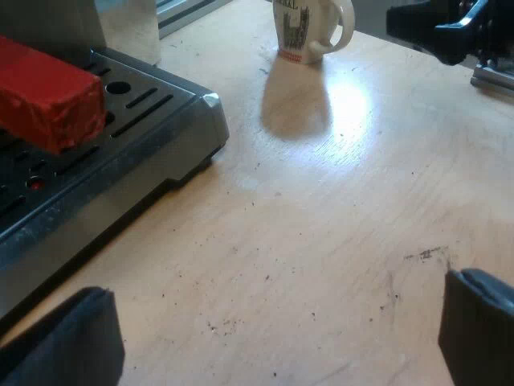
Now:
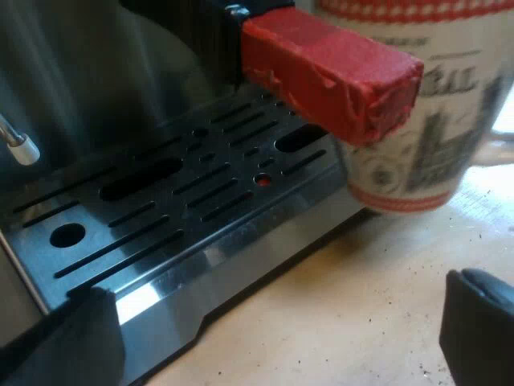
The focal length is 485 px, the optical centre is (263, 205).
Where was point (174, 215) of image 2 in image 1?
out of view
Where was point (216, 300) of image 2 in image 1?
[1, 310]
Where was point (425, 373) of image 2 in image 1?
[212, 329]
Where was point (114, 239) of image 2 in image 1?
out of view
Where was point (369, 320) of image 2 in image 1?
[163, 295]
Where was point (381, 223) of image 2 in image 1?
[168, 206]
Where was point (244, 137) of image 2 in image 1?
[13, 141]
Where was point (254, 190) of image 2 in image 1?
[26, 194]
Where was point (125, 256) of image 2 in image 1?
out of view
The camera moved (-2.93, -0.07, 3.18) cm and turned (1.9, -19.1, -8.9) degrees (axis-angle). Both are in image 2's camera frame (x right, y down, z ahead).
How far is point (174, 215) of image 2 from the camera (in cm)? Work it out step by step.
Match in image 1: out of view, so can't triangulate
Depth by eye ≈ 26.8 cm
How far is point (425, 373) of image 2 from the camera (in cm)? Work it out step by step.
Match in image 1: (212, 329)
Lens distortion: small
Corrected for the turn = (212, 329) rotated by (-1.9, 19.1, 8.9) degrees = (355, 351)
Disparity in x = 355 - 425 = -70 px
Pixels from centre = 355 - 263 = 92 px
Depth = (focal length · move right - pixels from centre · move ahead) / disparity = (485 · (-2.93) - 92 · 3.18) / (-70) = (-1421.05 - 292.56) / (-70) = -1713.61 / (-70) = 24.5 cm
